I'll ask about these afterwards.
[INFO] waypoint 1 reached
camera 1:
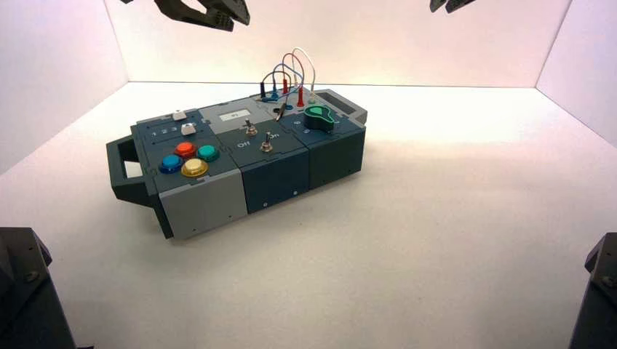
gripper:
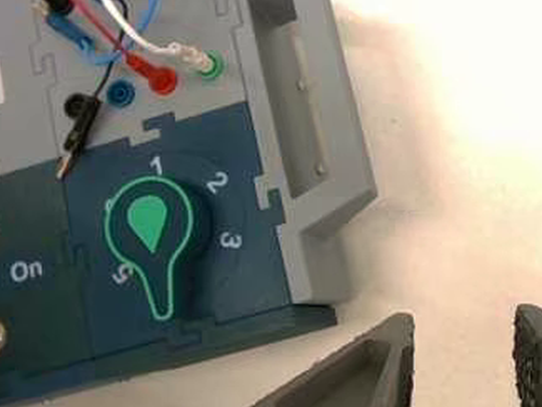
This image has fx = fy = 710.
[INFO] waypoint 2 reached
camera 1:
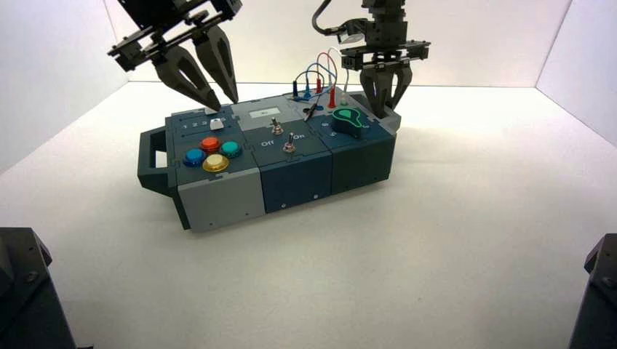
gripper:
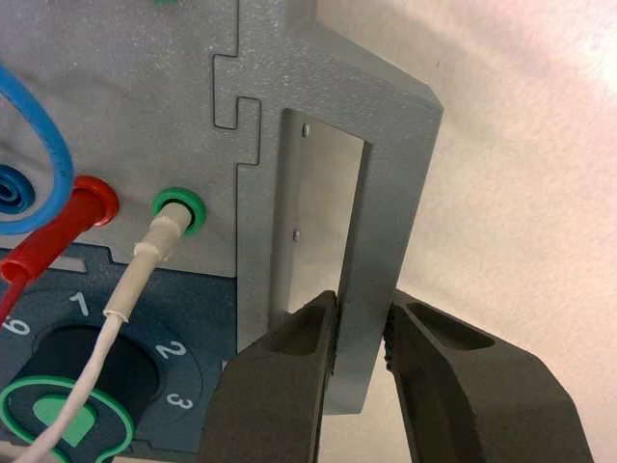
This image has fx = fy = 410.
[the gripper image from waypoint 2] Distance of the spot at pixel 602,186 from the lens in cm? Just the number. 20.3
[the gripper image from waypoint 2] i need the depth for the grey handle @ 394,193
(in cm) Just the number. 10.2
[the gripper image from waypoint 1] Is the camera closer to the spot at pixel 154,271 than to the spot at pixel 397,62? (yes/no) yes
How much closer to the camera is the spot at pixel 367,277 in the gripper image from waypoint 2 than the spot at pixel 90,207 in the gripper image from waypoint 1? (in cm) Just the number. 25.8
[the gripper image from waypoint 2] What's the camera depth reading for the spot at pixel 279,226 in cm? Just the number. 11.8
